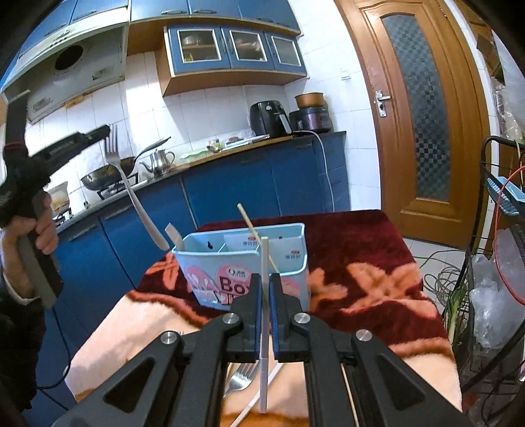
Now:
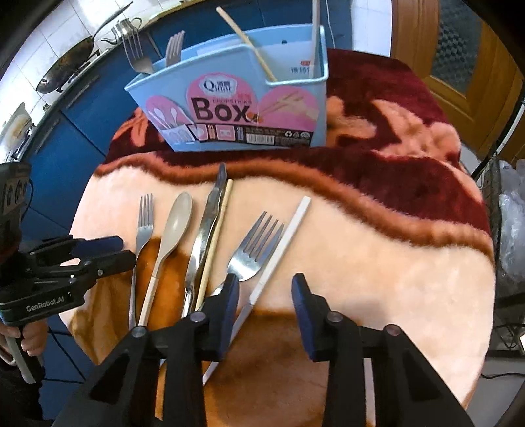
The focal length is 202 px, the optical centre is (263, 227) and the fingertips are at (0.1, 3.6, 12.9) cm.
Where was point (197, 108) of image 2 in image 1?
[222, 283]
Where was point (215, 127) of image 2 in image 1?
[233, 297]
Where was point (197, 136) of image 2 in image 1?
[220, 300]
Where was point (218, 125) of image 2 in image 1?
[235, 296]
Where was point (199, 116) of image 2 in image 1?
[223, 288]
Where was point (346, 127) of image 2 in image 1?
[326, 293]
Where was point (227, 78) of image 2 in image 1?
[243, 270]
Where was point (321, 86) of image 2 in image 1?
[302, 274]
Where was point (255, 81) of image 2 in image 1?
[261, 274]
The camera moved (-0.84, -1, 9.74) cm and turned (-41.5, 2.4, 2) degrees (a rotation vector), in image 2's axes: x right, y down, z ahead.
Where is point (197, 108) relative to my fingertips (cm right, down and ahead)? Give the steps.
Same point in image 1: (222, 283)
Lens distortion: too large to triangulate
Depth by eye ≈ 15.0 cm
Right of the camera ≈ -5.9 cm
Down from the camera ≈ -10.6 cm
Offset = (right, down, depth) - fingertips = (-5.9, -10.6, 15.0) - (0.1, 3.6, 12.9) = (-6.0, -14.2, 2.1) cm
Between the fingers? no
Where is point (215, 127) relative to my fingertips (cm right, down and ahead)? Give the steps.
Same point in image 1: (233, 297)
Lens distortion: too large to triangulate
Depth by eye ≈ 17.1 cm
Right of the camera ≈ -4.5 cm
Down from the camera ≈ -9.5 cm
Offset = (right, down, depth) - fingertips = (-4.5, -9.5, 17.1) - (0.1, 3.6, 12.9) = (-4.6, -13.1, 4.2) cm
Between the fingers? no
